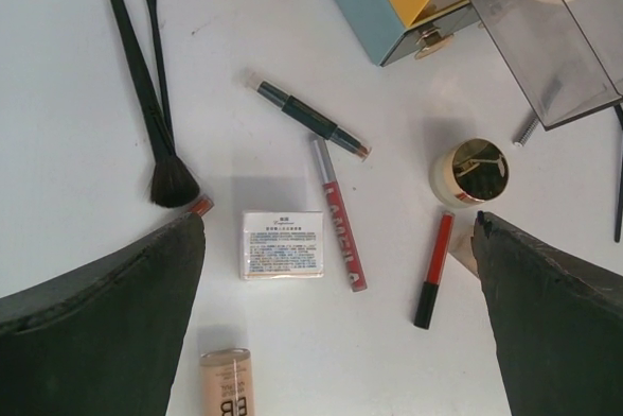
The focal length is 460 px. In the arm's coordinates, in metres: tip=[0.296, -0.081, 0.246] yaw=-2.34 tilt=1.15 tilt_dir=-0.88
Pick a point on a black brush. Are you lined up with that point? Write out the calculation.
Black brush: pixel (173, 186)
Where the gripper would land if it went straight down: (276, 257)
Error right in the image: about -0.078 m
Error up in the image: about 0.056 m
Image right, in the arm's axes = (cos(yaw), sin(yaw)) = (cos(-2.34), sin(-2.34)) = (-0.696, -0.718)
Image up, in the arm's axes = (-sin(yaw), cos(yaw)) = (0.718, -0.696)
Move = error right * image right + error up * image up = -0.078 * (-0.696, -0.718) + 0.056 * (0.718, -0.696) = (0.094, 0.017) m
Target = tip + move = (0.296, -0.081) + (0.094, 0.017) = (0.390, -0.064) m
Length of the move = sqrt(0.094^2 + 0.017^2) = 0.096 m
Lined up (within 0.02 m)? 0.096 >= 0.02, so no
